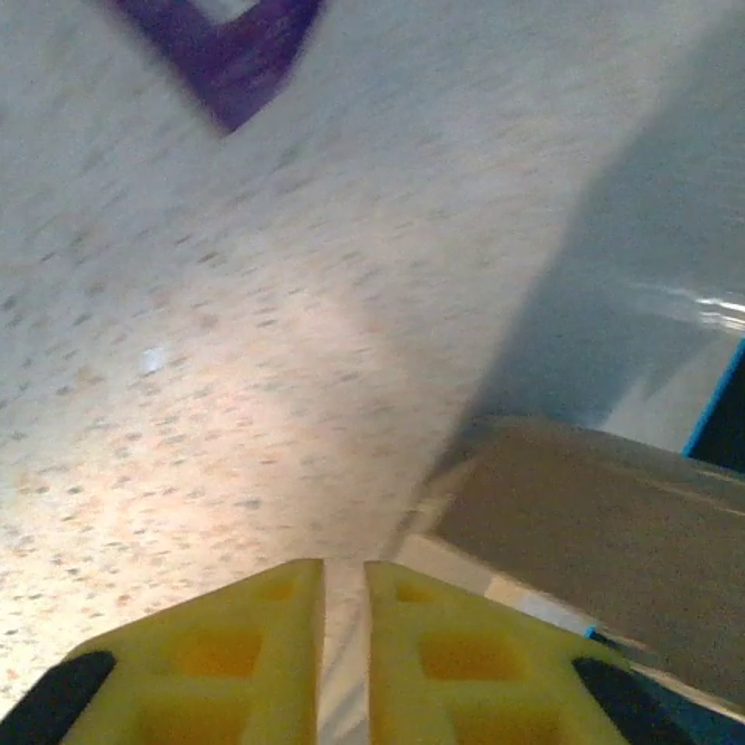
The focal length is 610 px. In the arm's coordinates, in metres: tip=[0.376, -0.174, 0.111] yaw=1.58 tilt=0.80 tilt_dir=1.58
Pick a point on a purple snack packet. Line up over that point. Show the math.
Purple snack packet: pixel (236, 62)
Where the gripper would land: (76, 387)
Offset right in the image: about 0.049 m
Offset up in the image: about 0.074 m
Image right, in the arm's axes = (cos(yaw), sin(yaw)) = (cos(1.58), sin(1.58)) = (-0.009, 1.000)
Image up, in the arm's axes = (-sin(yaw), cos(yaw)) = (-1.000, -0.009)
Move = offset right * image right + offset up * image up = 0.049 * (-0.009, 1.000) + 0.074 * (-1.000, -0.009) = (-0.074, 0.048) m
Goal = tip + move = (0.376, -0.174) + (-0.074, 0.048) = (0.302, -0.126) m
Length of the move = sqrt((-0.074)^2 + 0.048^2) = 0.088 m
Lined up before moving (within 0.02 m)? 0.088 >= 0.02, so no
